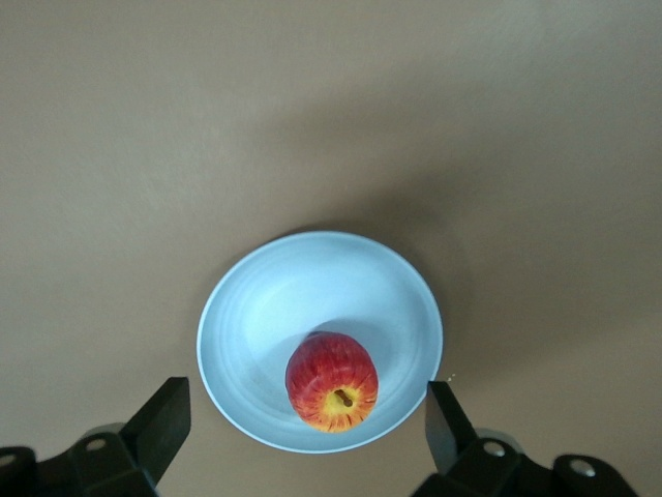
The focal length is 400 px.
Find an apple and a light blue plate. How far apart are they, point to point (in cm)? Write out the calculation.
Apple: at (332, 383), depth ≈ 28.8 cm
Light blue plate: at (304, 284), depth ≈ 32.8 cm
Difference across the image ≈ 7.2 cm
Depth difference = 32.8 − 28.8 = 4.0 cm
Straight-line distance = √(difference across the image² + depth difference²) = √(7.2² + 4.0²) = 8.2 cm
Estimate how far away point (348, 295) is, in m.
0.333
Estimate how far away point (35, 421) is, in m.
0.351
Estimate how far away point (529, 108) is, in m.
0.310
